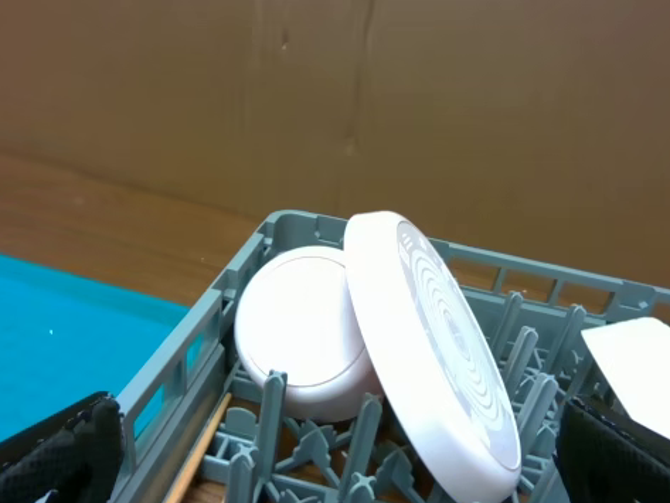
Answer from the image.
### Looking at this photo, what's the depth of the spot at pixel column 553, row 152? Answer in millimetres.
I'd say 546 millimetres.

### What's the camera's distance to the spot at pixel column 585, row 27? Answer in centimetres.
Estimated at 49.5 centimetres.

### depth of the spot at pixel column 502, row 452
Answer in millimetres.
Roughly 227 millimetres.

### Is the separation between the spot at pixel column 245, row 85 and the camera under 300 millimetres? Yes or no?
no

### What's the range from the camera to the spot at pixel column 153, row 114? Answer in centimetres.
66.0 centimetres, roughly.

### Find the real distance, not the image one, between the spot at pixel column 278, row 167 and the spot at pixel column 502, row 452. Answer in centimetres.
Close to 49.4 centimetres.

